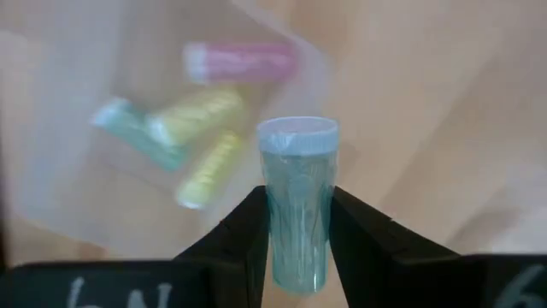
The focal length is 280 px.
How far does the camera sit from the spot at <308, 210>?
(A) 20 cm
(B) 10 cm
B
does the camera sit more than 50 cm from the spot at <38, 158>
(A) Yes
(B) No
B
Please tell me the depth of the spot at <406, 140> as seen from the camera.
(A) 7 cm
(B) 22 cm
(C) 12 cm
B
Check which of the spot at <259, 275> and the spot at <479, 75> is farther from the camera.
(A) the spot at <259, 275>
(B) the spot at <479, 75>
B
